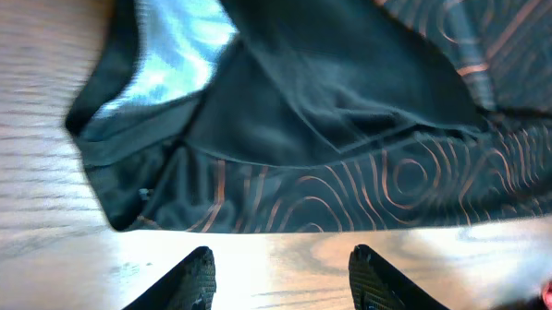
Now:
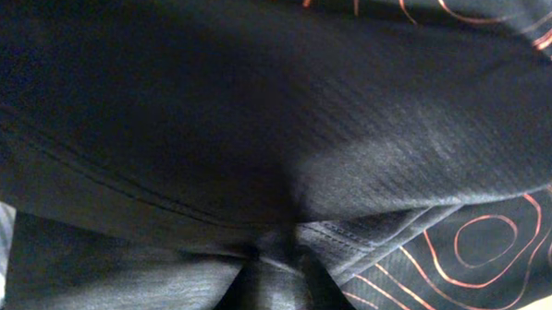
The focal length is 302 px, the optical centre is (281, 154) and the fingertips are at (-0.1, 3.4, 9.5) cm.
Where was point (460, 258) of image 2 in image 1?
[397, 184]
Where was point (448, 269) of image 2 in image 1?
[389, 189]
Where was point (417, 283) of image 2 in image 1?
[372, 190]
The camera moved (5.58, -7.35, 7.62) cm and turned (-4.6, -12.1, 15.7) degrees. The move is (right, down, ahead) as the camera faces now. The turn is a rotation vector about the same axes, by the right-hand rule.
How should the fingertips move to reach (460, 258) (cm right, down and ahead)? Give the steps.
Match in image 1: (397, 184)
Lens distortion: small
Corrected for the turn = (397, 184) rotated by (4.6, 12.1, -15.7) degrees = (478, 116)
Parallax in y = 116 − 258 = -142 px
Pixels from centre = 116 − 154 = -38 px
Depth = (focal length × move down − pixels from centre × move ahead) ÷ parallax = (302 × (-7.35) − (-38) × 7.62) ÷ (-142) = (-2219.7 − (-289.56)) ÷ (-142) = -1930.14 ÷ (-142) = 13.6 cm
Right of the camera ≈ 8.2 cm
Down from the camera ≈ 4.8 cm
Offset = (right, down, depth) − fingertips = (8.2, 4.8, 13.6) − (-0.1, 3.4, 9.5) = (8.3, 1.4, 4.1) cm
Would closing now pinch that exact spot? no
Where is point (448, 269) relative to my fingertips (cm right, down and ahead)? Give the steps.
Match in image 1: (389, 189)
Lens distortion: small
Corrected for the turn = (389, 189) rotated by (4.6, 12.1, -15.7) degrees = (470, 124)
Parallax in y = 124 − 269 = -145 px
Pixels from centre = 124 − 154 = -30 px
Depth = (focal length × move down − pixels from centre × move ahead) ÷ parallax = (302 × (-7.35) − (-30) × 7.62) ÷ (-145) = (-2219.7 − (-228.6)) ÷ (-145) = -1991.1 ÷ (-145) = 13.7 cm
Right of the camera = (x − centre x) × depth ÷ focal length = (448 − 281) × 13.7 ÷ 302 = 7.6 cm
Down from the camera = (y − centre y) × depth ÷ focal length = (269 − 154) × 13.7 ÷ 302 = 5.2 cm
Offset = (right, down, depth) − fingertips = (7.6, 5.2, 13.7) − (-0.1, 3.4, 9.5) = (7.7, 1.8, 4.2) cm
Would closing now pinch that exact spot? no
